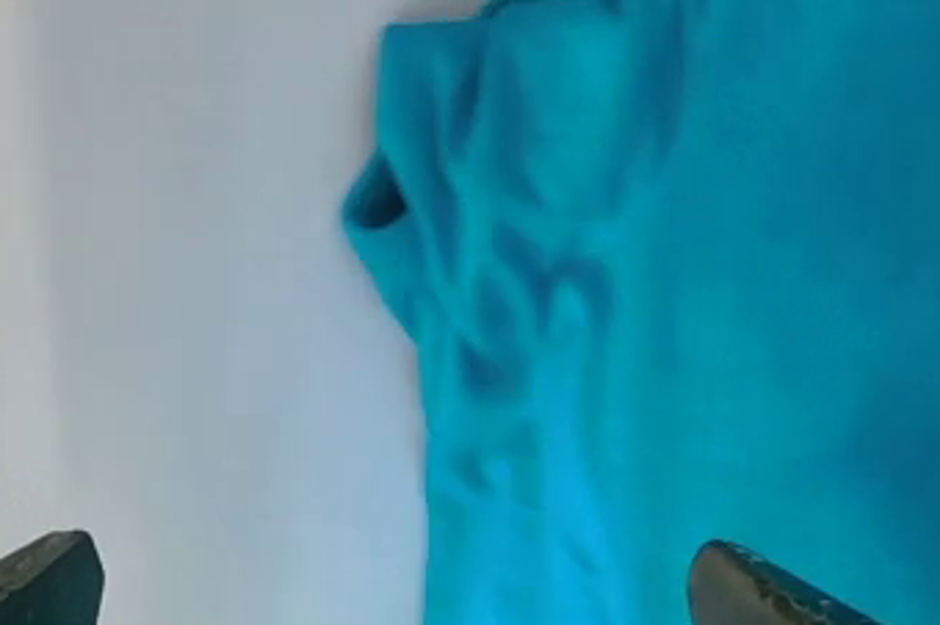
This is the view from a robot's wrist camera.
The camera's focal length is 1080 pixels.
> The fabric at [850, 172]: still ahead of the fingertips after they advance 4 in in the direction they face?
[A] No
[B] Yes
A
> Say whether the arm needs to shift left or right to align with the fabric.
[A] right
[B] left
A
